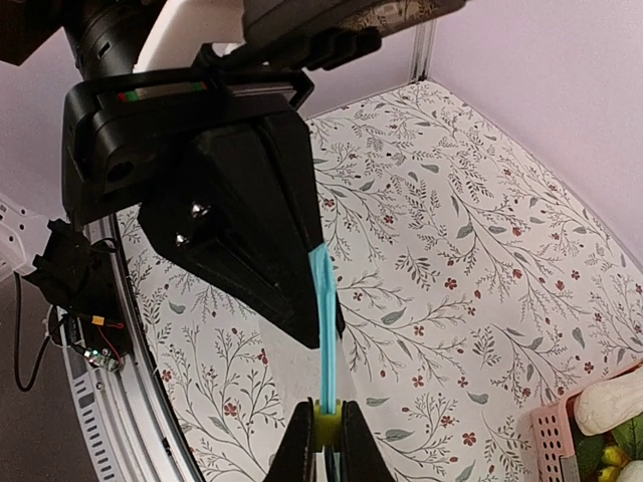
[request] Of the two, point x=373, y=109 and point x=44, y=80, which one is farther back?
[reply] It's point x=373, y=109.
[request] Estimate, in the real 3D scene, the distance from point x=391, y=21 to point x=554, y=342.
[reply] I get 45.2 cm.
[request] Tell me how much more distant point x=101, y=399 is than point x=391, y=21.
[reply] About 26.7 cm further away.
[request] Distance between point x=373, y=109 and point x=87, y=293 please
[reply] Around 57.4 cm, point to point.
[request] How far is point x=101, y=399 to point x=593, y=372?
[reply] That's roughly 64.7 cm.
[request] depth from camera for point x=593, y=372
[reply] Close to 33.6 cm.
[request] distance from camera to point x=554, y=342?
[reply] Roughly 36.6 cm from the viewpoint.
